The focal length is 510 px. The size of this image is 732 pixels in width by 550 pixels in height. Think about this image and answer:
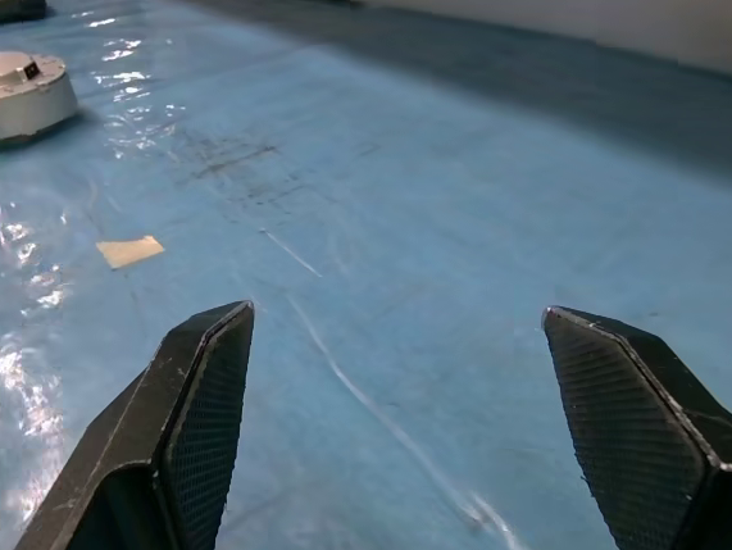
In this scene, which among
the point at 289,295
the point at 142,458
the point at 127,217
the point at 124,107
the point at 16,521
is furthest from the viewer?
the point at 124,107

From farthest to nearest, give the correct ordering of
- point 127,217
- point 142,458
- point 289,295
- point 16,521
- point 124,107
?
point 124,107 → point 127,217 → point 289,295 → point 16,521 → point 142,458

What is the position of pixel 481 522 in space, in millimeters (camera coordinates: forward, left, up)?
(131, -29, -63)

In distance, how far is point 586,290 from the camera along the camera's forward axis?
7.74 inches

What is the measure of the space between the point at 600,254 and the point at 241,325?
0.17 metres

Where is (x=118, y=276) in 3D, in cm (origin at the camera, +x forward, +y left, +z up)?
(20.4, 10.2, -0.1)

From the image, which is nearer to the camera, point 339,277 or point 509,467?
point 509,467

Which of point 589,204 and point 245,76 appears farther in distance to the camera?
point 245,76

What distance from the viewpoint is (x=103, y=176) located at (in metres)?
0.27

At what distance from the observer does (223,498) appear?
7.9cm

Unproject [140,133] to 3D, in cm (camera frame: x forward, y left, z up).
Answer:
(30.8, 14.1, 8.8)

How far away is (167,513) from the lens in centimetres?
6.2

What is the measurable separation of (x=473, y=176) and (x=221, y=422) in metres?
0.22

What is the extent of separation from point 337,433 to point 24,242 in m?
0.17

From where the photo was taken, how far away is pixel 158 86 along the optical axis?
14.68 inches

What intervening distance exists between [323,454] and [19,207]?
0.21 m

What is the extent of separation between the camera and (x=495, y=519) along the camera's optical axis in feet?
0.43

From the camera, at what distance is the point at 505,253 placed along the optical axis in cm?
21.4

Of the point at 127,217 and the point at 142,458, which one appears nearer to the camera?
the point at 142,458

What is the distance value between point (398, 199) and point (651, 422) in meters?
0.19

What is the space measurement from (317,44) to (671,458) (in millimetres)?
463

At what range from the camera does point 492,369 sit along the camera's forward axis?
0.550 ft

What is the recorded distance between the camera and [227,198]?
250mm
